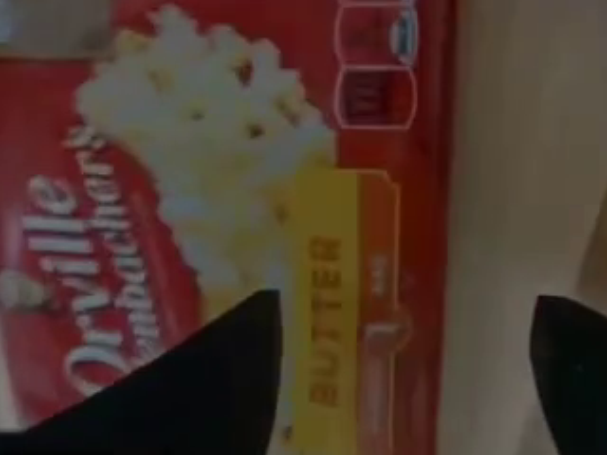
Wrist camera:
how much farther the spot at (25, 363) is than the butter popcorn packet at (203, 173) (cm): 2.8
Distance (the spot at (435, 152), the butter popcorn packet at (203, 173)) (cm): 4.5
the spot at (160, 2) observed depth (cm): 11.8
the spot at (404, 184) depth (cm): 11.3
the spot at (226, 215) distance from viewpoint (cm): 12.4
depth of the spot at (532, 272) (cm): 11.8
